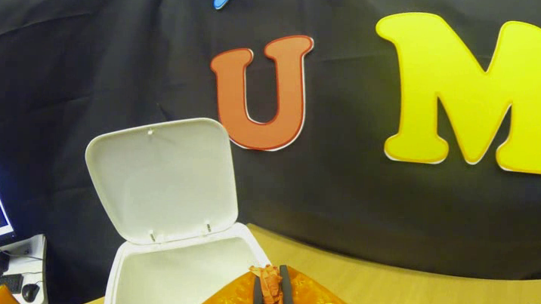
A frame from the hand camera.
Check which of the paper located at (267, 277) and the spot at pixel (236, 96) is farther from the camera.
spot at pixel (236, 96)
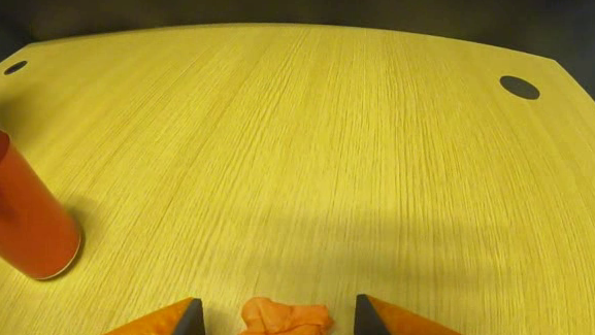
Check which of the wooden table located at (341, 162) and the red pop can located at (5, 202) is farther from the camera.
wooden table
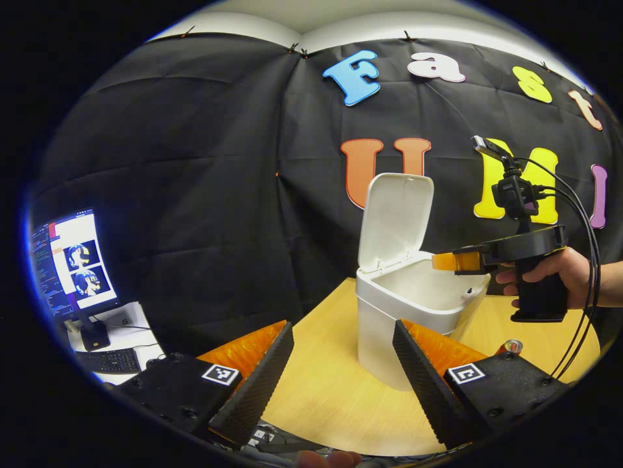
Check which of the white bin located at (410, 306) and the spot at pixel (211, 182) is farther from the camera.
spot at pixel (211, 182)
